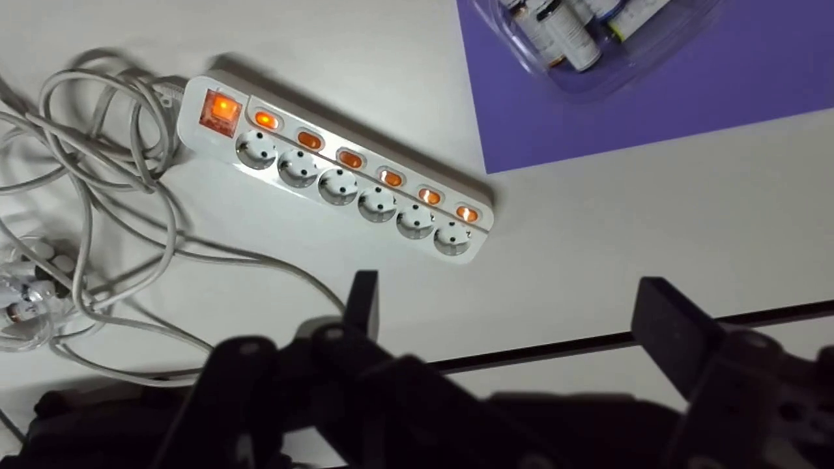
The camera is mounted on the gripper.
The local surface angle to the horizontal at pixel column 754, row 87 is 1 deg.
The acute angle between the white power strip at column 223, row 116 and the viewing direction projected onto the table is 70 deg.
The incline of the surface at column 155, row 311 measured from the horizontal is 0 deg.
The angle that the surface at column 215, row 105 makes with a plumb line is 84 deg.
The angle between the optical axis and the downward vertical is 27 deg.
